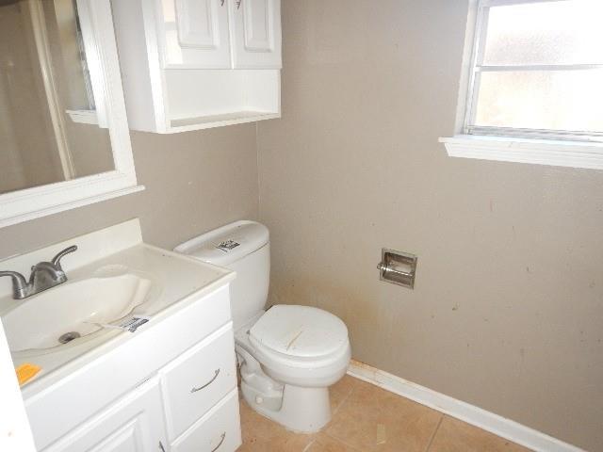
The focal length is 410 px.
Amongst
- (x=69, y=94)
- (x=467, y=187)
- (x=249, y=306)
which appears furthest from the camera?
(x=249, y=306)

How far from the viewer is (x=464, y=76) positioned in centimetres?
145

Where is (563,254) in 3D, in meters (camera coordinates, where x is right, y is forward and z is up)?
(0.90, 1.41, -0.10)

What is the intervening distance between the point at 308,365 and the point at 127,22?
1.32m

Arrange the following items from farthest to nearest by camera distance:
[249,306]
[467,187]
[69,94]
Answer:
[249,306] > [467,187] > [69,94]

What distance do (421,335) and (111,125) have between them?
149 centimetres

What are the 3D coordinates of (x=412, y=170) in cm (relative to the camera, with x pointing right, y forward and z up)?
(44, 162, 22)

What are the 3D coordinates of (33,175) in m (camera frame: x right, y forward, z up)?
(-0.78, 1.18, 0.15)

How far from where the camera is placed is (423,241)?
1679 millimetres

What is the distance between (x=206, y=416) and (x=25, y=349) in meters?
0.61

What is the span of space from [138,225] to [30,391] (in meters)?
0.75

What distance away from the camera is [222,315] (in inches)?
52.5

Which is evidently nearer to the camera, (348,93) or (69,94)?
(69,94)

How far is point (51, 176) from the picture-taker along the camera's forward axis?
1230 millimetres

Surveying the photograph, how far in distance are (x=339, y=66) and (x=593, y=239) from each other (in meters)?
1.11

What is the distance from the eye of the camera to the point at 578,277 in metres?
1.41

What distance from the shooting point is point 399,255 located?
5.79 feet

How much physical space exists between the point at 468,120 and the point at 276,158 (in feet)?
2.82

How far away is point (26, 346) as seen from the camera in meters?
1.12

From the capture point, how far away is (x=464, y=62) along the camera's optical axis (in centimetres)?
141

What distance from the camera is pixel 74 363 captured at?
0.92m

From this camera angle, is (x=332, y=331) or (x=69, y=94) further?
(x=332, y=331)
